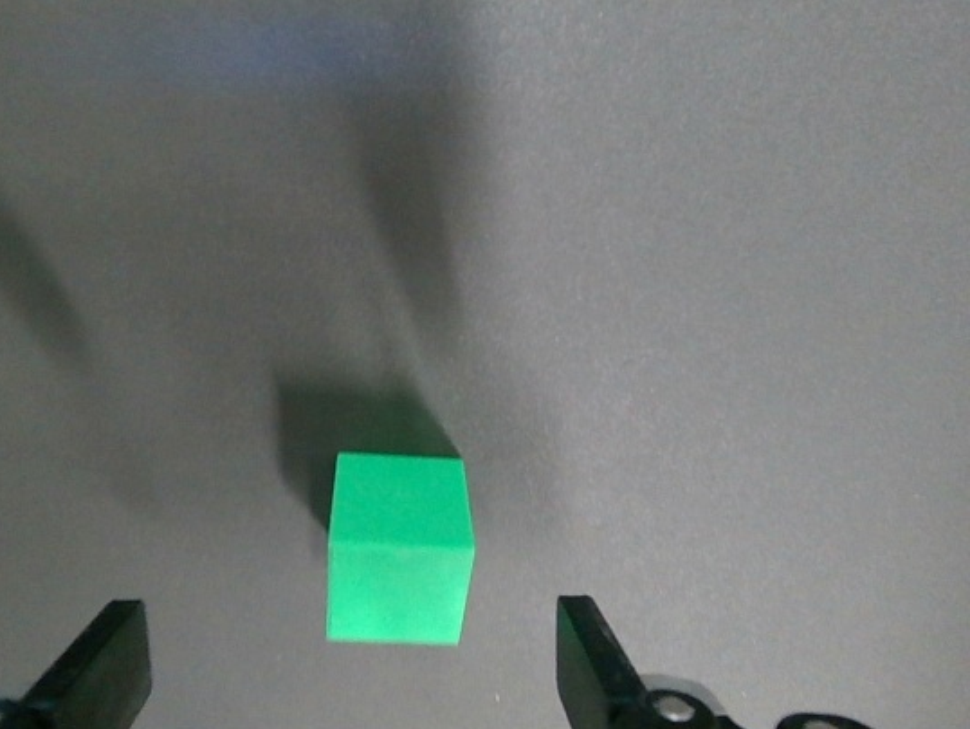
Prompt: Move the jaws to point at the green cube: how far each way in cm? Positive means left and down.
Response: -1.0, -2.7

Prompt: How far in front of the end effector tip, along its axis, is the green cube in cm?
Response: 1.1

